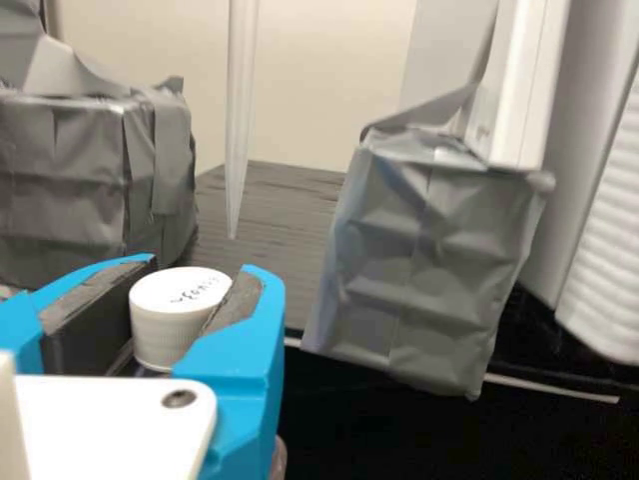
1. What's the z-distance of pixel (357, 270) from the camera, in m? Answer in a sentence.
Pixel (357, 270) sits 0.208 m from the camera.
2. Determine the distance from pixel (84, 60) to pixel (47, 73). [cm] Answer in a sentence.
The straight-line distance between pixel (84, 60) and pixel (47, 73) is 2.6 cm.
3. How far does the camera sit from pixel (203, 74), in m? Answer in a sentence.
The camera is separated from pixel (203, 74) by 0.808 m.
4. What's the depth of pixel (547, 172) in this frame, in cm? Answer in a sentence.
Measured from the camera, pixel (547, 172) is 18.3 cm away.
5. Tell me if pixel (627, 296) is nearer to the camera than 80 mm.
No.
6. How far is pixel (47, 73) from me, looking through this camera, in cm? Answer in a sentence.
From the viewpoint of this photo, pixel (47, 73) is 26.0 cm away.
